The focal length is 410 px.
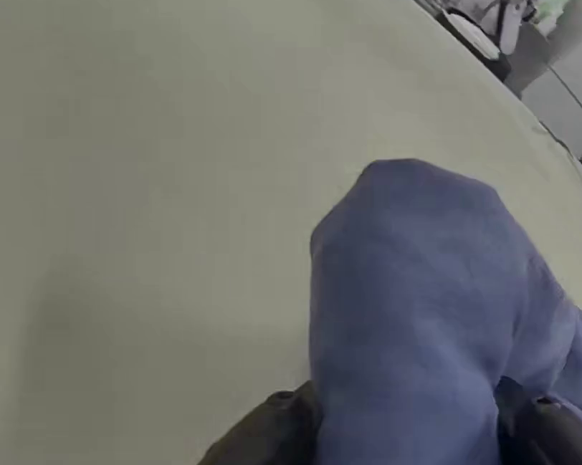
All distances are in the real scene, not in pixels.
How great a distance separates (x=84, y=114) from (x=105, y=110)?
0.46 inches

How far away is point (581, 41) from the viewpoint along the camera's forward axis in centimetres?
236.2

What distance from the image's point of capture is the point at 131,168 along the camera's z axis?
0.18m

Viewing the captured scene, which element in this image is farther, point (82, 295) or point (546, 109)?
point (546, 109)

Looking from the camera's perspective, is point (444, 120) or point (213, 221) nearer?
point (213, 221)

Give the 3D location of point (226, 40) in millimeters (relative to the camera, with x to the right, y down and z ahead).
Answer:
(-55, -139, 284)

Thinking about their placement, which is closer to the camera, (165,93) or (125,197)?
(125,197)

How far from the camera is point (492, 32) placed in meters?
2.71

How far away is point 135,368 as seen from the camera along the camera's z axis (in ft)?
0.46

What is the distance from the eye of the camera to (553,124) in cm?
290.8

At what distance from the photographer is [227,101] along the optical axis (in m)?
0.25

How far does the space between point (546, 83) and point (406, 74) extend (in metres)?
3.08

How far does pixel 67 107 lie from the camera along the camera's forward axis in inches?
7.03

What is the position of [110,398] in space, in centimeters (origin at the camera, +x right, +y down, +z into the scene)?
(-6.5, 5.5, 12.9)

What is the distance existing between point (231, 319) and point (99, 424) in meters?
0.07

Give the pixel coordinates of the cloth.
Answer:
(417,269)

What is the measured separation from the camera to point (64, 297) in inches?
5.45

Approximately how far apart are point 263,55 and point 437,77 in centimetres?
36.1
